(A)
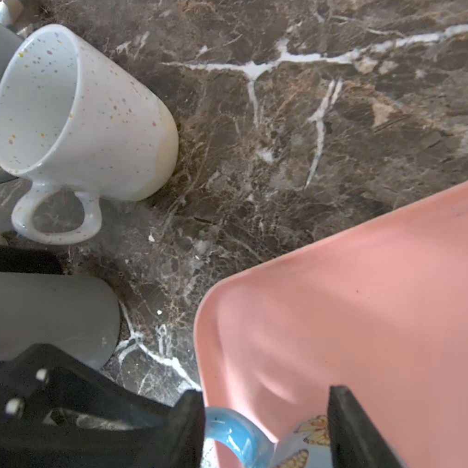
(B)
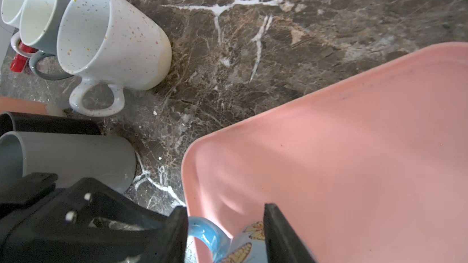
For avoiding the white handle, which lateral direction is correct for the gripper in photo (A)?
right
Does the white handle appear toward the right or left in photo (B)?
left
